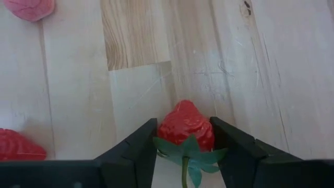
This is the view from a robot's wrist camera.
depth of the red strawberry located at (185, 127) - 9 cm
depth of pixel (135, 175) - 6 cm
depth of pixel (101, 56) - 12 cm
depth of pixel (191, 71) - 11 cm
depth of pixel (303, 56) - 11 cm
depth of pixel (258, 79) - 11 cm
